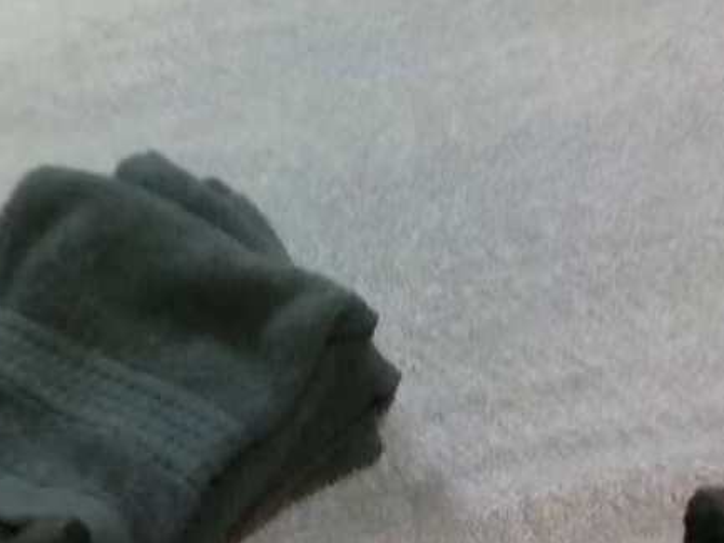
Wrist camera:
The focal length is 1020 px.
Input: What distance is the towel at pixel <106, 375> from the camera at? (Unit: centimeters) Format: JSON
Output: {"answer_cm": 34.4}
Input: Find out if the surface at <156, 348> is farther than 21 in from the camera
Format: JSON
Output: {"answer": false}
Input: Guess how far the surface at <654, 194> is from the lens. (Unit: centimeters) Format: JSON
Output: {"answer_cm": 43.5}
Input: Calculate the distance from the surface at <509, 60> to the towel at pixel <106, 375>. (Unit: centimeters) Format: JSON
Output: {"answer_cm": 26.4}
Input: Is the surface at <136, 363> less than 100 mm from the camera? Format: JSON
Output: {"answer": false}
